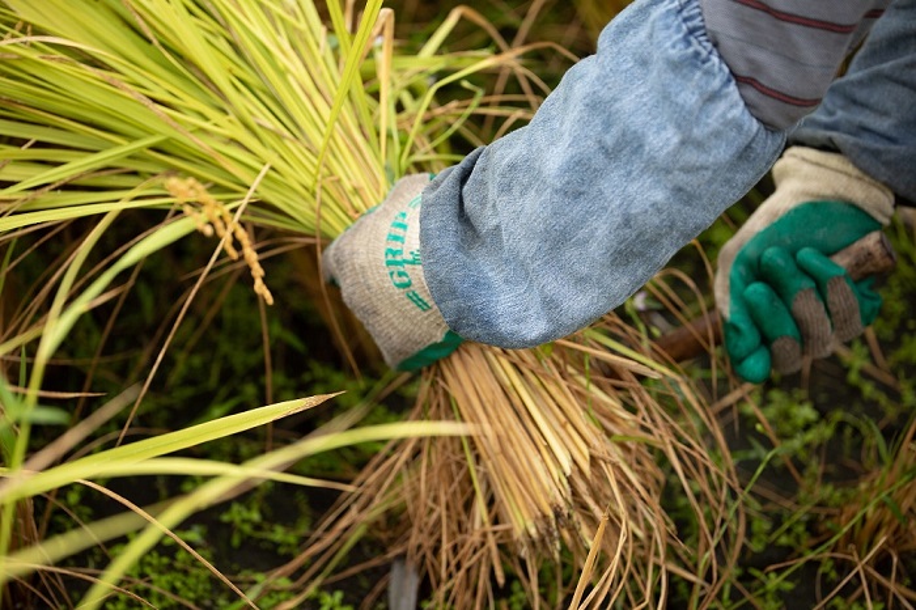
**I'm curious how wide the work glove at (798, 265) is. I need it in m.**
It's about 0.099m across.

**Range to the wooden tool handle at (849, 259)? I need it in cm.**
Approximately 86.9cm.

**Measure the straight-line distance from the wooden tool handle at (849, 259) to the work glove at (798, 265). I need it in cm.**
Roughly 3.2cm.

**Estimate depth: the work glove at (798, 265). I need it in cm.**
Somewhere near 86.9cm.

